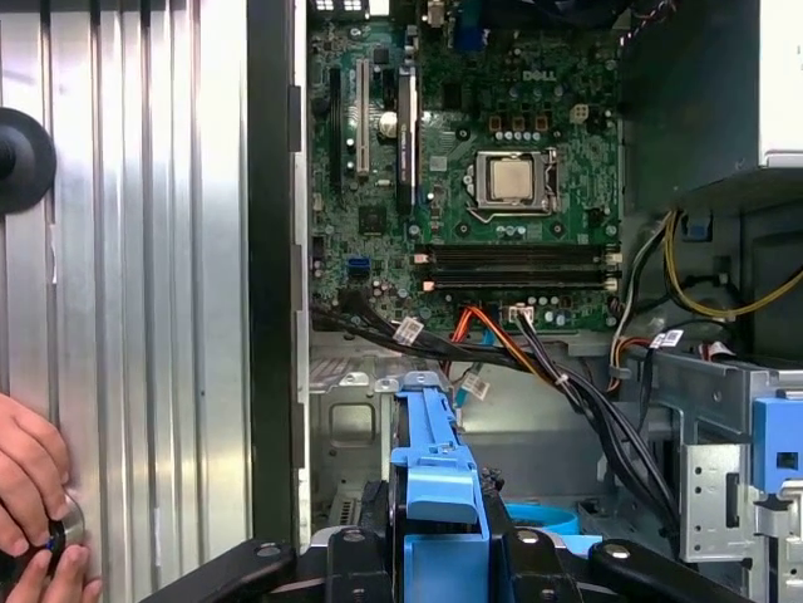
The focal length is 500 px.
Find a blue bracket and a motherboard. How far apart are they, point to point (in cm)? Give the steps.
Blue bracket: at (776, 415), depth ≈ 24.3 cm
Motherboard: at (464, 151), depth ≈ 39.1 cm
Difference in the image plane ≈ 22.2 cm
Depth difference = 39.1 - 24.3 = 14.8 cm
Total distance = √(difference in the image plane² + depth difference²) = √(22.2² + 14.8²) = 26.7 cm
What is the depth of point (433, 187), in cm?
39.1
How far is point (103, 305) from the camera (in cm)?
40.1
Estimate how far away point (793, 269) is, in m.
0.352
